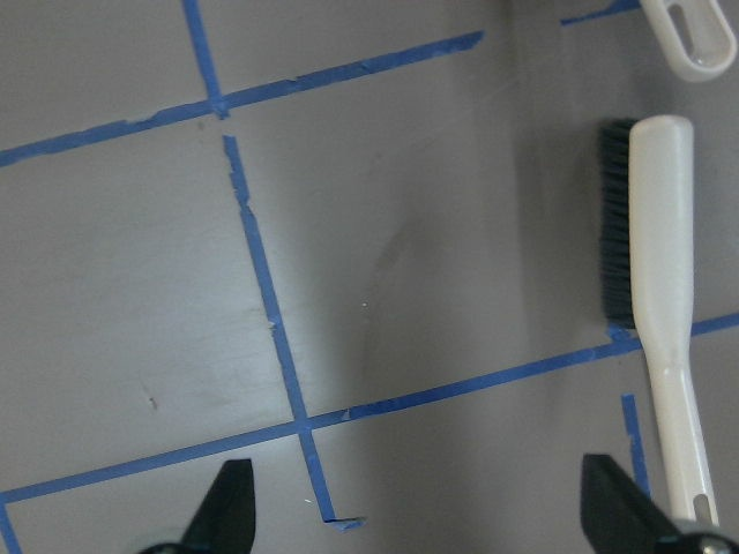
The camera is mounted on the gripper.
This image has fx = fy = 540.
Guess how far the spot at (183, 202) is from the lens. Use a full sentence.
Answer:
The spot at (183, 202) lies at roughly 37.2 centimetres from the camera.
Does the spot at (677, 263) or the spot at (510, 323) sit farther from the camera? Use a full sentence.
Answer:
Of the spot at (677, 263) and the spot at (510, 323), the more remote from the camera is the spot at (510, 323).
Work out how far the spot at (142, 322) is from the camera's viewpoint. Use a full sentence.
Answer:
Seen from the camera, the spot at (142, 322) lies at a depth of 38.4 centimetres.
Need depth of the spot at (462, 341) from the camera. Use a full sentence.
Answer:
In camera coordinates, the spot at (462, 341) has a depth of 39.1 centimetres.
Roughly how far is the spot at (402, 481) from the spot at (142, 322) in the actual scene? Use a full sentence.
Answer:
The distance from the spot at (402, 481) to the spot at (142, 322) is 22.5 centimetres.
